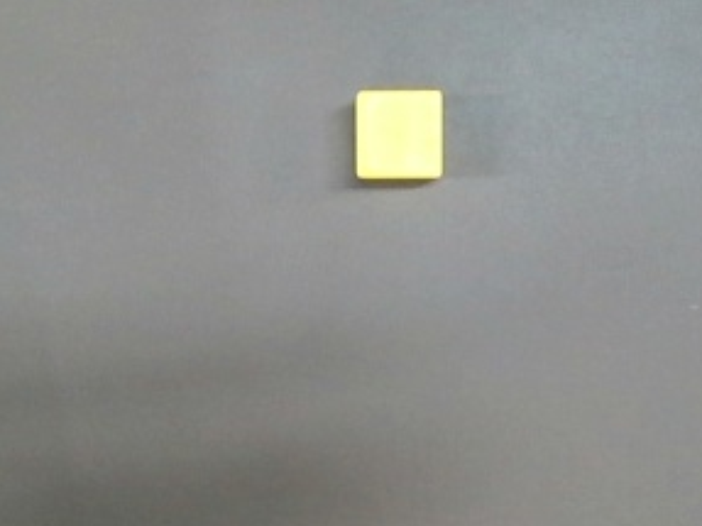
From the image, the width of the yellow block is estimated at 5 cm.
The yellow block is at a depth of 56 cm.
